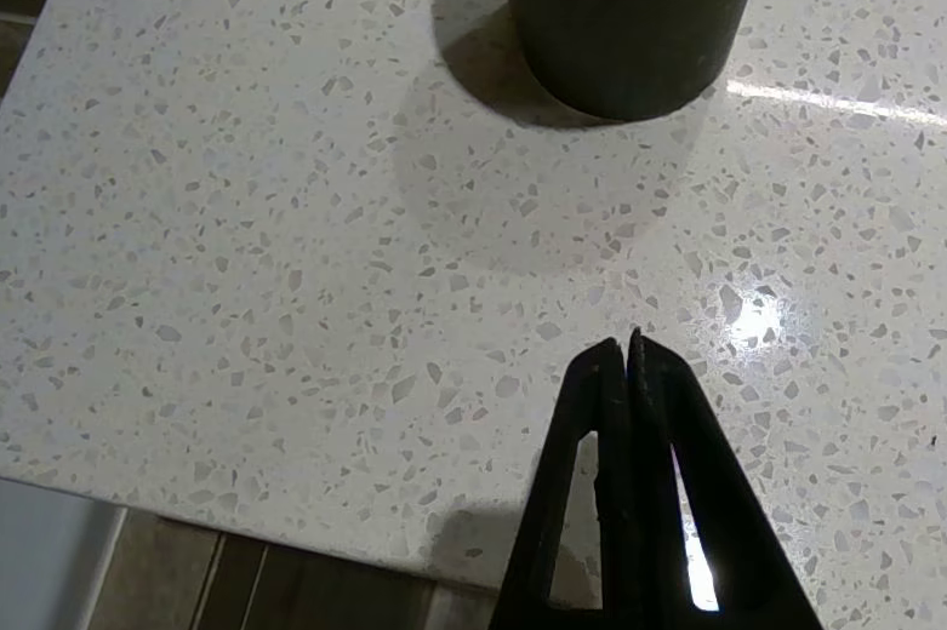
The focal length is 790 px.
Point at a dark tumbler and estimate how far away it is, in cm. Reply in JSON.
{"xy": [627, 22], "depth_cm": 18.2}
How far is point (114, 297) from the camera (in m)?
0.215
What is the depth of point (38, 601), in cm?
42.4
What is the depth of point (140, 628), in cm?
44.7
